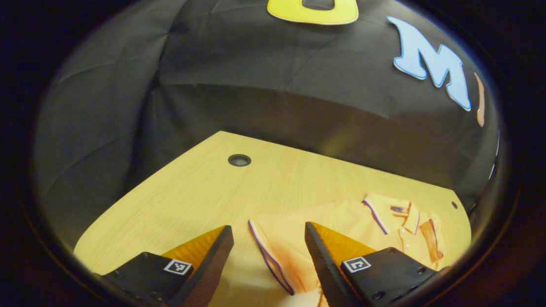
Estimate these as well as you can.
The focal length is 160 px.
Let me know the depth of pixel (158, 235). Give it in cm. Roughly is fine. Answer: 15 centimetres
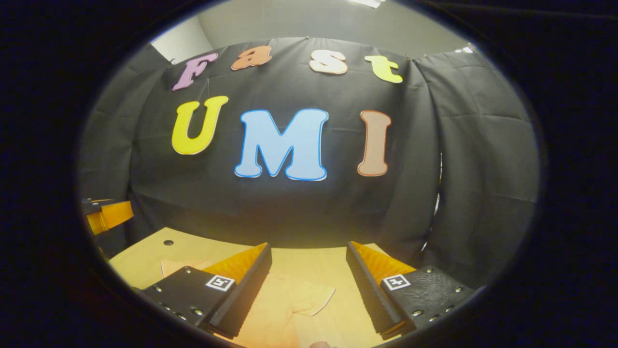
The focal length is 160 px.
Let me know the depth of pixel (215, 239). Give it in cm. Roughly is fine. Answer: 55 centimetres
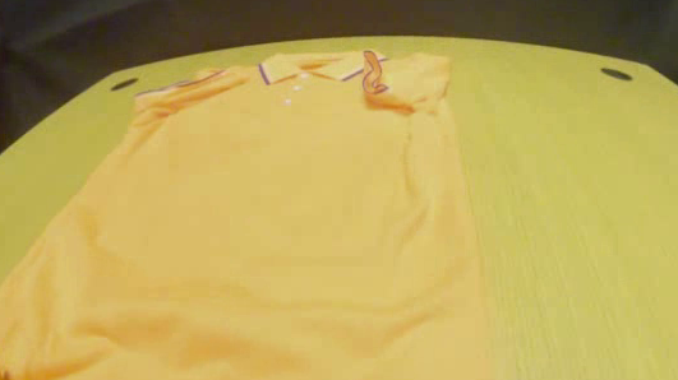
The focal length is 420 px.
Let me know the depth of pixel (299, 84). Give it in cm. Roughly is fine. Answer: 47 centimetres
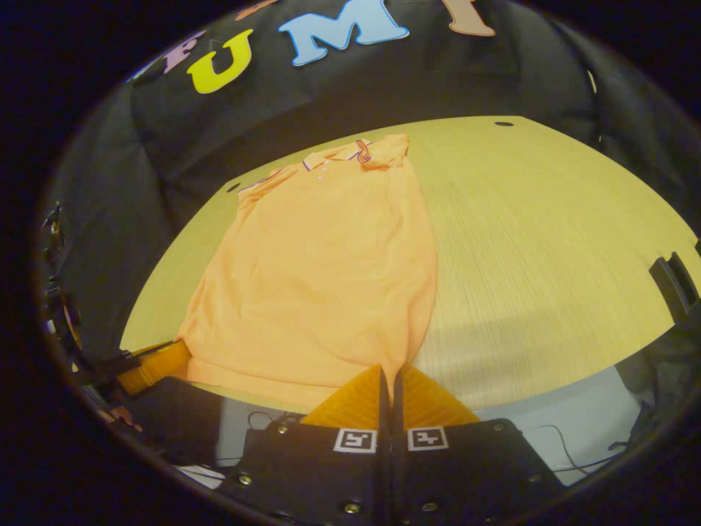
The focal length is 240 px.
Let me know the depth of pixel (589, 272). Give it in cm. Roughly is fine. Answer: 12 centimetres
